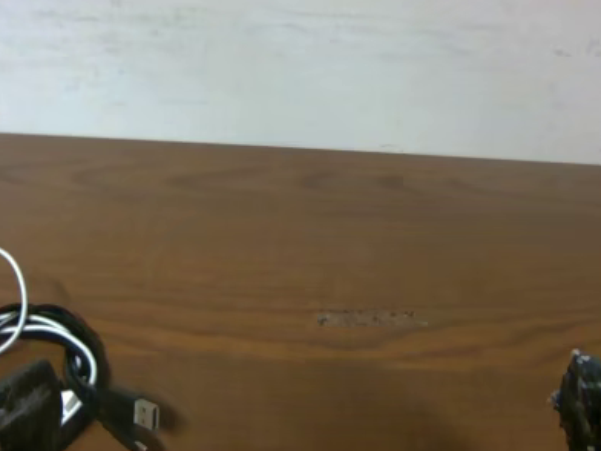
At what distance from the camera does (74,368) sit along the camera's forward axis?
0.29 metres

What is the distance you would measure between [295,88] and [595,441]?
52.6cm

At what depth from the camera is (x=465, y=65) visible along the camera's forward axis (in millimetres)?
555

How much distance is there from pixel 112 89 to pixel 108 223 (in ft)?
0.67

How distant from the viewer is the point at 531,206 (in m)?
0.51

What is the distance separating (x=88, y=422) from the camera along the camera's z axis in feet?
0.89

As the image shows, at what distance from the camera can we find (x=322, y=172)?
0.55 m

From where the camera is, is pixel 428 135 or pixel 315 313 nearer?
pixel 315 313

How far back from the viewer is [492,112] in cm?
58.1

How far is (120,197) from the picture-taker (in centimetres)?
48.7

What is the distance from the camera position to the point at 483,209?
1.639 ft

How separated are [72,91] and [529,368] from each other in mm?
546

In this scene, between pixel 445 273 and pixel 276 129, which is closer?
pixel 445 273

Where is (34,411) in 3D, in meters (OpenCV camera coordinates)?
(-0.046, 0.032, 0.085)

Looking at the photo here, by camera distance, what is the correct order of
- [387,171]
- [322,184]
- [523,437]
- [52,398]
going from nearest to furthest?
[52,398] < [523,437] < [322,184] < [387,171]

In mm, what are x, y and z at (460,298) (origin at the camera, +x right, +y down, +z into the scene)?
(122, 56, 379)

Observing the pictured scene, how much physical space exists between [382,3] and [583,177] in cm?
30.4

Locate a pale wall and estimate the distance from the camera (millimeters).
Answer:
(305,36), 542 millimeters
